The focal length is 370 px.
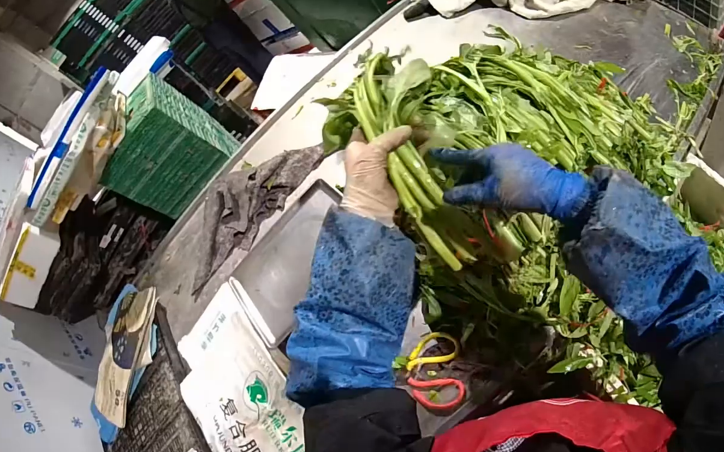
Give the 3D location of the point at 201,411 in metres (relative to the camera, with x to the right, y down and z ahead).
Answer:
(-0.423, 0.478, 0.817)

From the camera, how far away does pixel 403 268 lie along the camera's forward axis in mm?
396

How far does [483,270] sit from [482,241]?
0.184m

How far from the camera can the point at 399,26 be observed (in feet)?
4.007

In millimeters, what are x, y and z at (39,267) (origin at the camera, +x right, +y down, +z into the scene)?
(-1347, 115, 1109)

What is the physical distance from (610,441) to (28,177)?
76.60 inches

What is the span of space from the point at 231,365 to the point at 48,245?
100.1cm

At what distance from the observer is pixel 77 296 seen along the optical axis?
1.369 m

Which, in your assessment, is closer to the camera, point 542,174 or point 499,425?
point 499,425

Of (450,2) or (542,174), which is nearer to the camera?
(542,174)

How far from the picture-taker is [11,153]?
1.962 m

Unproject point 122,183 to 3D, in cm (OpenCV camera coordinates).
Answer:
(-95.2, -20.3, 126.4)

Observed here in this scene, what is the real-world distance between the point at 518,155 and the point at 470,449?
0.869 ft

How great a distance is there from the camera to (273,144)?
48.96 inches

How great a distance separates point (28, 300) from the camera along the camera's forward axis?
3.697 ft

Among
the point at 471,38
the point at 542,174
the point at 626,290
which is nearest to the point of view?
the point at 626,290

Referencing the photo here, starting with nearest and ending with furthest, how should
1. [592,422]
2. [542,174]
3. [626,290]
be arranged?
[592,422], [626,290], [542,174]

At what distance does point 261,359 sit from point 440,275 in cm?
46.4

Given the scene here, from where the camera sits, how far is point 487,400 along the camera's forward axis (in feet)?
1.787

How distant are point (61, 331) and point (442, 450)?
1.962 m

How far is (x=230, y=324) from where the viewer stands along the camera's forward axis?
94.3 cm

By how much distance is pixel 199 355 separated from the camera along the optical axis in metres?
0.947
